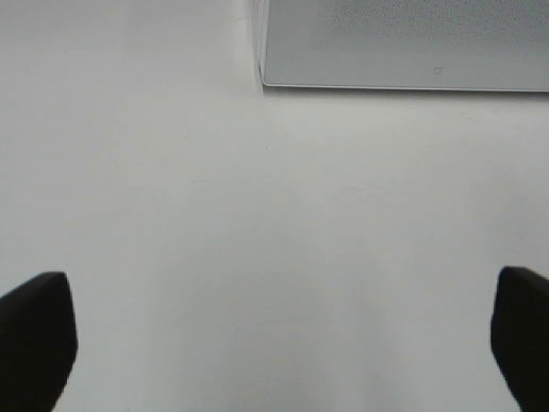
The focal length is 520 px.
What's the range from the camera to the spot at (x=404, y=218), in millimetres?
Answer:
444 millimetres
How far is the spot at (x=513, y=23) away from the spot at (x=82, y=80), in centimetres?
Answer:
41.2 centimetres
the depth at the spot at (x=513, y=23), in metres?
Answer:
0.470 metres
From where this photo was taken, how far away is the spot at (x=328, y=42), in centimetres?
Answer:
47.3 centimetres
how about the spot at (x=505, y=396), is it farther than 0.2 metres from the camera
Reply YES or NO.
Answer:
YES
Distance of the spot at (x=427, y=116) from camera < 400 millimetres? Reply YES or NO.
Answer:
NO
